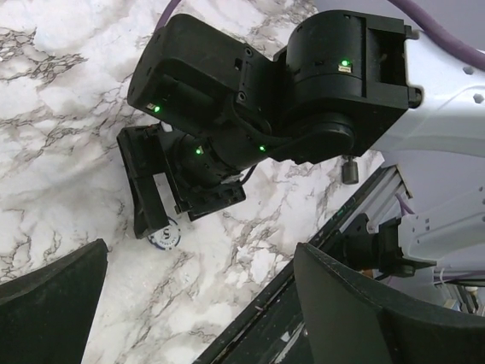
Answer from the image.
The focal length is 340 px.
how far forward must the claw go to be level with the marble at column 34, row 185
153 mm

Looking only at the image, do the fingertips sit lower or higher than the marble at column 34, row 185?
lower

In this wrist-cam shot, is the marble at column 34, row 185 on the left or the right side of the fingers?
left

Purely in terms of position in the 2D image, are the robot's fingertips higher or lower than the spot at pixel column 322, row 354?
higher

